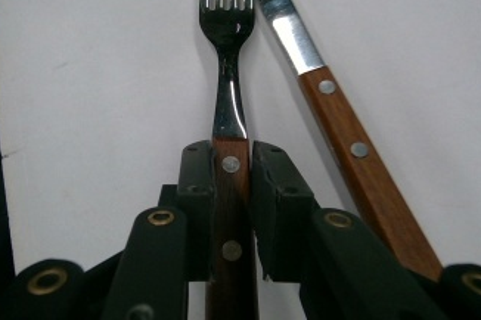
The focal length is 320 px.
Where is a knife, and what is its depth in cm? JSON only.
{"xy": [388, 218], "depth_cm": 10.9}
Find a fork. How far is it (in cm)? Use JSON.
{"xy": [226, 0], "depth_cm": 12.8}
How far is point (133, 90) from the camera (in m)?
0.136
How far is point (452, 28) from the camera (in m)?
0.144
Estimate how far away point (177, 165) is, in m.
0.125
